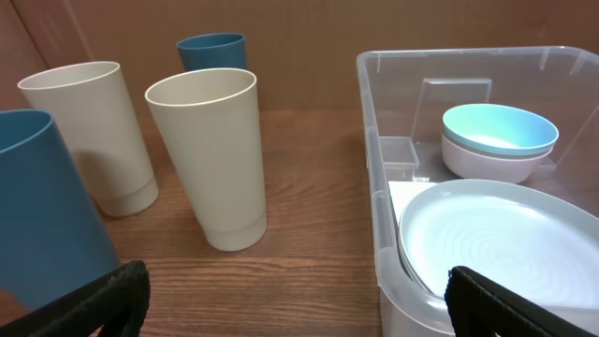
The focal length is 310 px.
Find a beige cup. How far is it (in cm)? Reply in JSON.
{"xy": [227, 160], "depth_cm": 24.7}
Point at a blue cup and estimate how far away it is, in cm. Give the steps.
Location: (211, 51)
Edge pixels: (179, 52), (244, 50)
Span in pixels = sqrt((244 - 179)^2 + (52 - 50)^2) = 65 px
Actual span: about 8.0 cm
Depth = focal length * actual span / span in pixels = 310 * 8.0 / 65 = 38.2 cm
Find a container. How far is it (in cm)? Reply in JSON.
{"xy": [539, 80], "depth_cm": 40.1}
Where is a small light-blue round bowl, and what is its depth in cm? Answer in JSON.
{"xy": [498, 129], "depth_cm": 39.9}
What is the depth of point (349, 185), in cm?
39.5
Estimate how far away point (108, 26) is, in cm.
54.0
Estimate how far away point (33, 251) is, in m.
0.21
